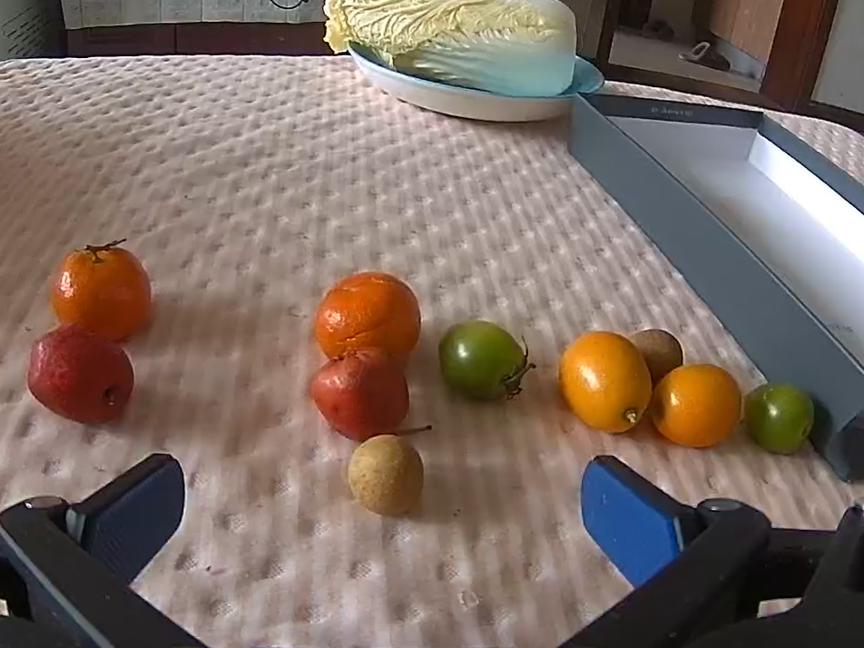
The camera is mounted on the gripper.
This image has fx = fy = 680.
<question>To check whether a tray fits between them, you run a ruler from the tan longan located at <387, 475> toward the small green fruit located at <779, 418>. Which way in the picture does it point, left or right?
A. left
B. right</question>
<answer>B</answer>
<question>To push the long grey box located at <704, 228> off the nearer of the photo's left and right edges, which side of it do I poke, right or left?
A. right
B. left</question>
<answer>B</answer>
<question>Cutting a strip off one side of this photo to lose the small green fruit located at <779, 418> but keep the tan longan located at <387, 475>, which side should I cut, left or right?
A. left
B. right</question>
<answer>B</answer>
